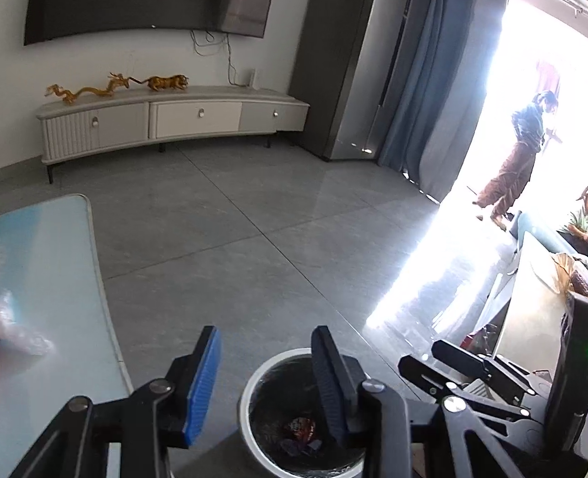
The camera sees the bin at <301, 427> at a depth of 48.9 cm.
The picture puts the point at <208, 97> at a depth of 146.6 cm.
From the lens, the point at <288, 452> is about 44.6 cm away.
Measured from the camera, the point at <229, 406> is 56.9 cm away.
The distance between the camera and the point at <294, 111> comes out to 192.9 cm.
